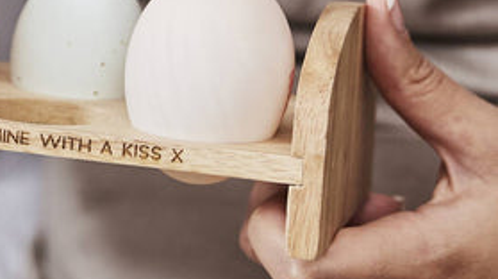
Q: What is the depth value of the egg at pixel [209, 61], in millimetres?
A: ~540 millimetres
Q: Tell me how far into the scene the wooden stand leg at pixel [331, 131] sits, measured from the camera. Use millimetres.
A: ~521 millimetres
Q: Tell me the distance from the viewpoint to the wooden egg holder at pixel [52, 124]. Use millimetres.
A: ~572 millimetres
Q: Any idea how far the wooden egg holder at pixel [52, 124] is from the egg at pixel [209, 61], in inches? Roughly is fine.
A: ~2 inches
